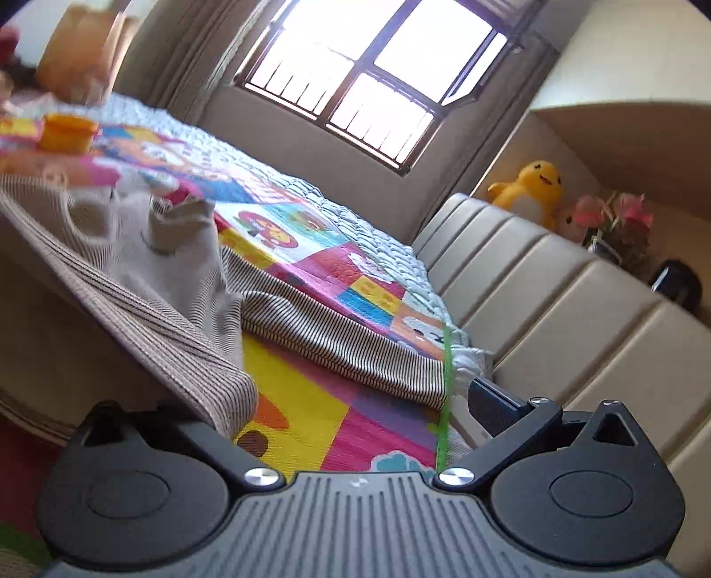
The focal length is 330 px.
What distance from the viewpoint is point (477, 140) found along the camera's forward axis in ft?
7.251

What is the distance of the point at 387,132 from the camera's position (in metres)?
2.288

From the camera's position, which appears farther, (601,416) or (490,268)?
(490,268)

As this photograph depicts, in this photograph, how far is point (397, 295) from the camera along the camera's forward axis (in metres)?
0.689

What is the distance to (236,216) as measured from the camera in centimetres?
52.3

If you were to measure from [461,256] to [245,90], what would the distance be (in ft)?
6.514

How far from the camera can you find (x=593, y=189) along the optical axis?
4.791 ft

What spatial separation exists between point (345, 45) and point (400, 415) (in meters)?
2.679

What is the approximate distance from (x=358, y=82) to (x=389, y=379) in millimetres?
2482

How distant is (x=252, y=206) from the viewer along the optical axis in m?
0.619

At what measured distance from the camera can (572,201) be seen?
143.8 centimetres

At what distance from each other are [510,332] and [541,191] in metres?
1.034

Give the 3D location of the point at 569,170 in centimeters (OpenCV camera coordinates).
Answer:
(115.8, -71.9, 144.1)

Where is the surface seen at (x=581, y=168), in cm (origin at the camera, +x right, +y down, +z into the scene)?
(124.3, -74.7, 142.9)

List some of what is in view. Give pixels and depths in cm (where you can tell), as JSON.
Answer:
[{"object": "padded headboard", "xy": [555, 311], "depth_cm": 59.4}, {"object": "striped sleeve", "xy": [347, 342], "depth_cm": 37.3}, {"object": "sweater", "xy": [147, 276]}]

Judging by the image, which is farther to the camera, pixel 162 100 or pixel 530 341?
pixel 162 100

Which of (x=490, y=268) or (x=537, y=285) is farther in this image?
(x=490, y=268)

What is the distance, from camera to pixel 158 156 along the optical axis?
0.582 m
